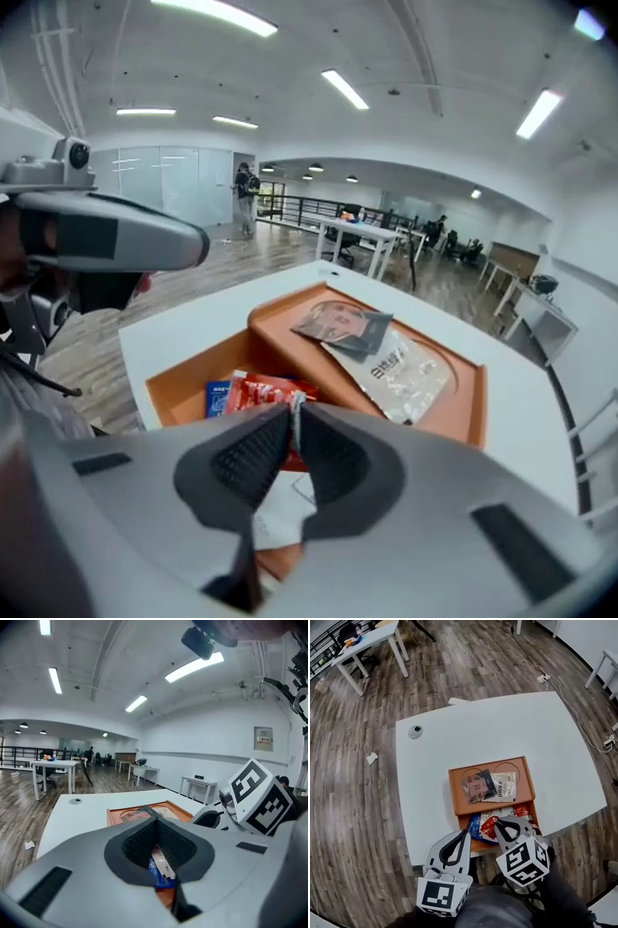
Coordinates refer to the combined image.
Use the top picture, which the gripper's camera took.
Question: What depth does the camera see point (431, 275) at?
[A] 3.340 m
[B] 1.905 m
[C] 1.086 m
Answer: [A] 3.340 m

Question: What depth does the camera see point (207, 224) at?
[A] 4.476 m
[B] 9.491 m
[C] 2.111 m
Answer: [A] 4.476 m

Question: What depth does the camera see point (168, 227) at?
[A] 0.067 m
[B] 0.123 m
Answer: [A] 0.067 m

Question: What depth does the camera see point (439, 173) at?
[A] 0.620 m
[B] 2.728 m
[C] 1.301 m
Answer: [B] 2.728 m

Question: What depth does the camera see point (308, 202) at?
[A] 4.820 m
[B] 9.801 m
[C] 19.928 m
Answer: [A] 4.820 m

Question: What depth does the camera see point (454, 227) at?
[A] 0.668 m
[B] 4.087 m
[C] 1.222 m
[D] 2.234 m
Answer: [B] 4.087 m

